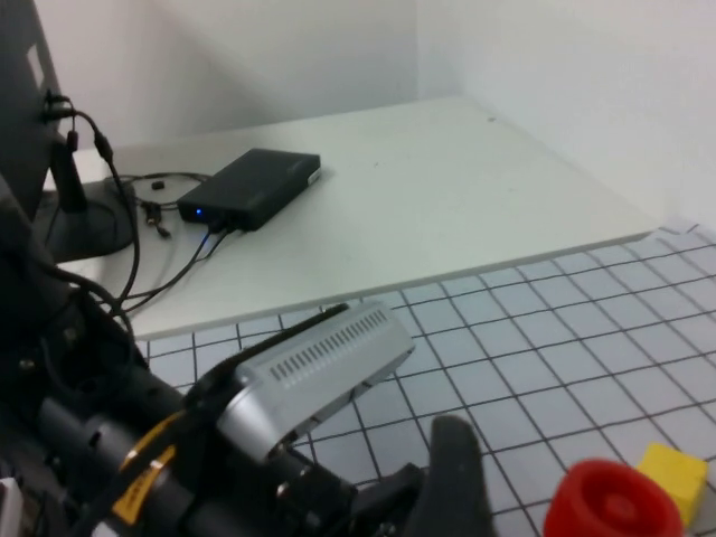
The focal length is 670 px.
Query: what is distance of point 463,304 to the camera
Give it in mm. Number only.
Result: 643
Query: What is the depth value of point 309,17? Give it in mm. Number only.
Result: 1233
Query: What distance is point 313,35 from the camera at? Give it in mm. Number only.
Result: 1251
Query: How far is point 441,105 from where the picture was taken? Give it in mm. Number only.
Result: 1220
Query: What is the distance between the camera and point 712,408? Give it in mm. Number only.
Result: 491
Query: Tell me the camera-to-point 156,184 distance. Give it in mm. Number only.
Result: 1024
